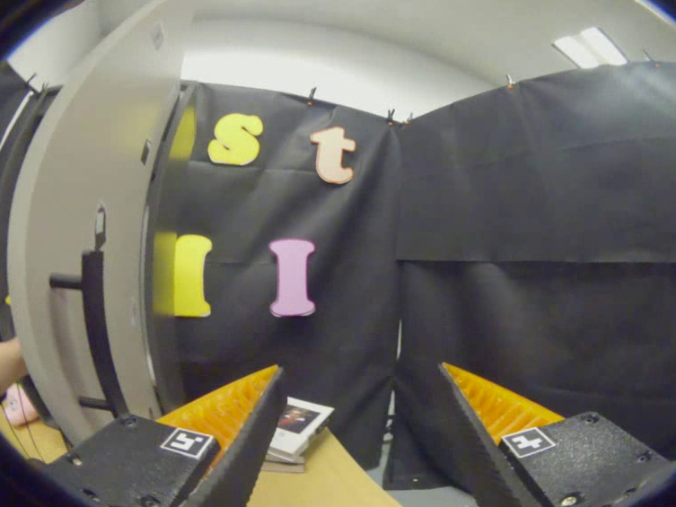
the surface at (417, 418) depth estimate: 0.994 m
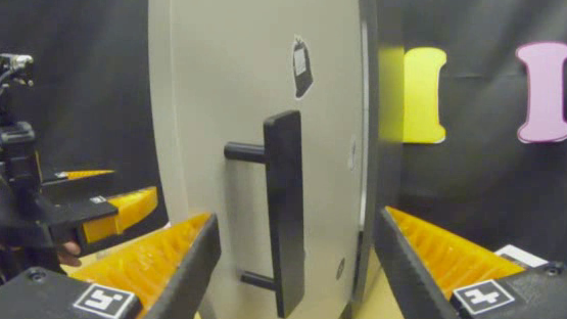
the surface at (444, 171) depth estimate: 0.860 m
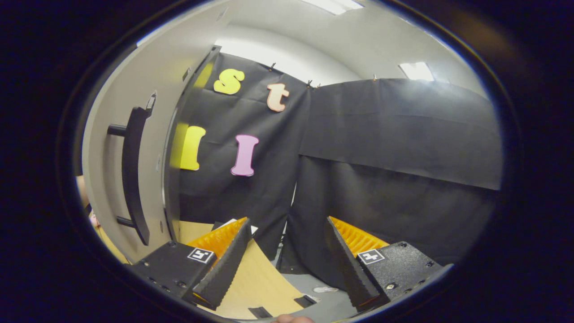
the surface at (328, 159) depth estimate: 0.915 m
